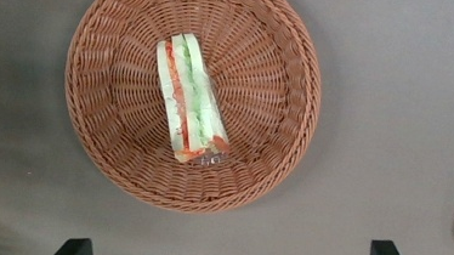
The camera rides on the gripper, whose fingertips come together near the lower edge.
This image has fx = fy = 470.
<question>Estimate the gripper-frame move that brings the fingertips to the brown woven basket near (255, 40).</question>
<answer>0.003 m left / 0.051 m up / 0.412 m forward</answer>
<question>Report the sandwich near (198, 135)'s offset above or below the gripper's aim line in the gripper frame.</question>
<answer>0.041 m down</answer>
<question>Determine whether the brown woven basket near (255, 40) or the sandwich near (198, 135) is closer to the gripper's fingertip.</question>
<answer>the sandwich</answer>
